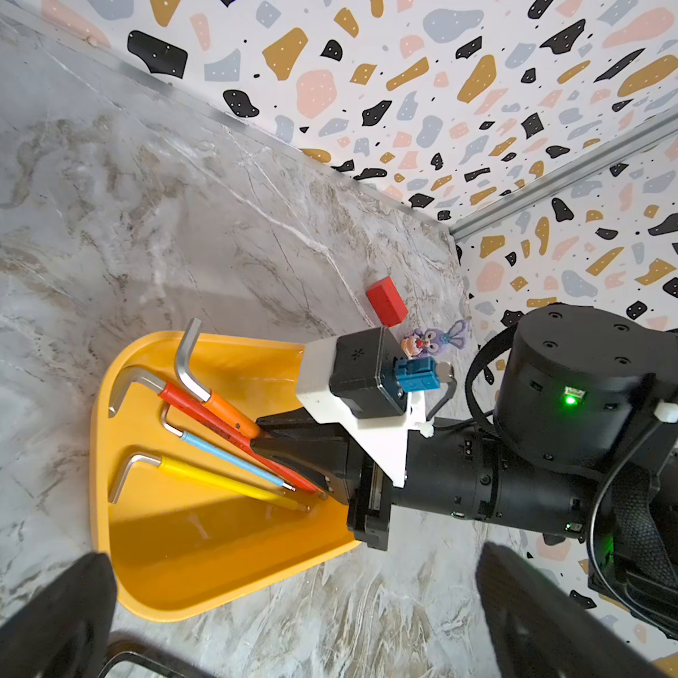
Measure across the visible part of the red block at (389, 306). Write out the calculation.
True span ≈ 6.0 cm
Edge pixels: (377, 283), (399, 324)
Apparent span = √((399 - 377)² + (324 - 283)²) = 47 px
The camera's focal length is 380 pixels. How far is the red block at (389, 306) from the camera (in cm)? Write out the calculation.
Depth = focal length · true span / apparent span = 380 · 6.0 / 47 = 48.5 cm
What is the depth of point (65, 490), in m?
0.247
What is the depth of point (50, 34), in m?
0.310
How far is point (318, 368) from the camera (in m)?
0.178
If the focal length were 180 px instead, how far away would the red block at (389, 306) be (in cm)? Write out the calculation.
Depth = focal length · true span / apparent span = 180 · 6.0 / 47 = 23.0 cm
